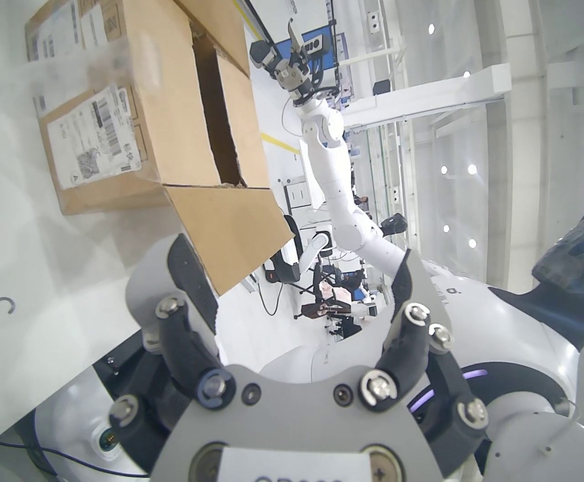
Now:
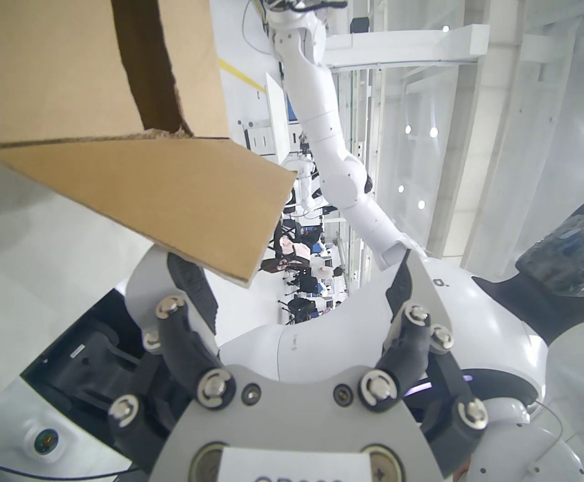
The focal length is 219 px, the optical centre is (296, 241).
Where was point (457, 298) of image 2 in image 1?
[471, 305]
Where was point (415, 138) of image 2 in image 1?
[453, 177]
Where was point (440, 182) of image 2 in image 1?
[488, 218]
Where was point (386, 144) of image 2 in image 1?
[423, 185]
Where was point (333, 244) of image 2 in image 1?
[377, 291]
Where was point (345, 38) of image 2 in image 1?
[369, 100]
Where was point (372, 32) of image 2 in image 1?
[394, 90]
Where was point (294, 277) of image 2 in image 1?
[336, 326]
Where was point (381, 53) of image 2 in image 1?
[405, 107]
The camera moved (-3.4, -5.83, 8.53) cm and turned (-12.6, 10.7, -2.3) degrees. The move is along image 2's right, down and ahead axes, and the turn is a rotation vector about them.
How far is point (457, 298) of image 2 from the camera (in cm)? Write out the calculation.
Match in image 1: (471, 305)
Lens distortion: too large to triangulate
Estimated depth ≈ 33.7 cm
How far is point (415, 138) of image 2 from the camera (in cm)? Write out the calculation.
Match in image 1: (453, 177)
Lens distortion: small
Corrected for the turn = (453, 177) rotated by (12.6, -10.7, 2.3) degrees = (411, 137)
Shift in x = 411 - 415 = -4 px, too small to triangulate
Estimated depth ≈ 629.5 cm
